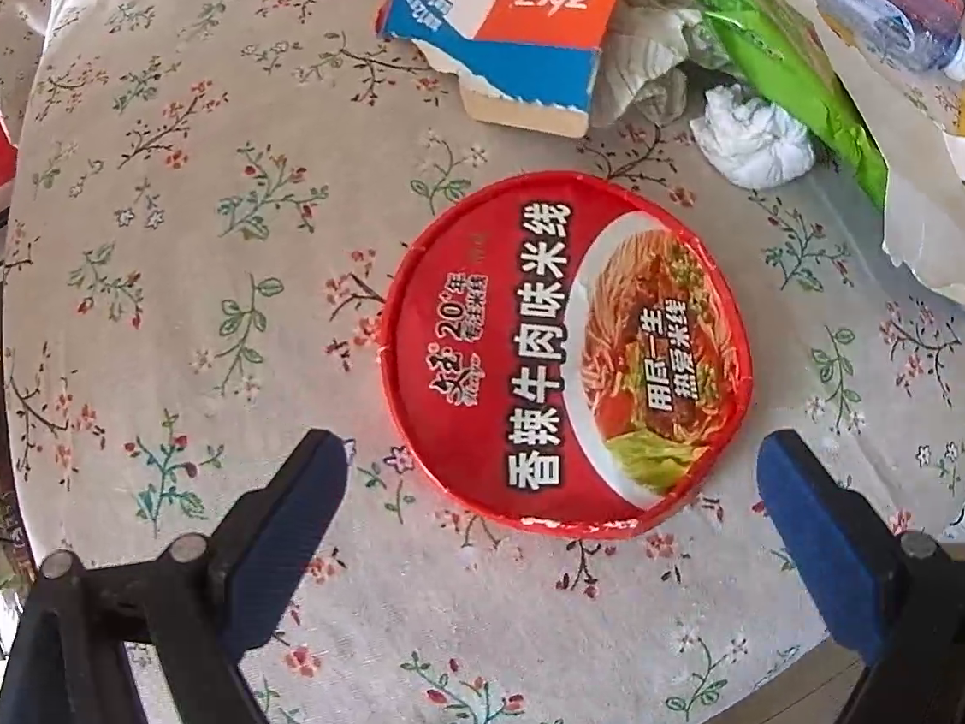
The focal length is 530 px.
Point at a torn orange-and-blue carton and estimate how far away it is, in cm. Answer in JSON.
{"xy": [509, 11], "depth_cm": 17.7}
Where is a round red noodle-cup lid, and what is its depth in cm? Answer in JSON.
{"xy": [569, 353], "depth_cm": 15.9}
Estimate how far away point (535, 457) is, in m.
0.143
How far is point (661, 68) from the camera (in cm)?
17.8
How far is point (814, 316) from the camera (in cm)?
18.8
